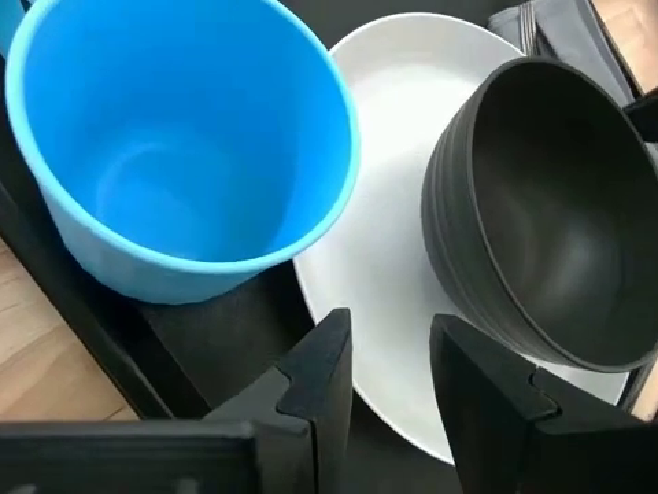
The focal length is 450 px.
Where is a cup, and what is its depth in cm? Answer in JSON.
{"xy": [172, 153], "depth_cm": 18.3}
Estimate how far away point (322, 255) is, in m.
0.212
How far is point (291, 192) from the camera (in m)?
0.168
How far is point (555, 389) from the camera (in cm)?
6.7
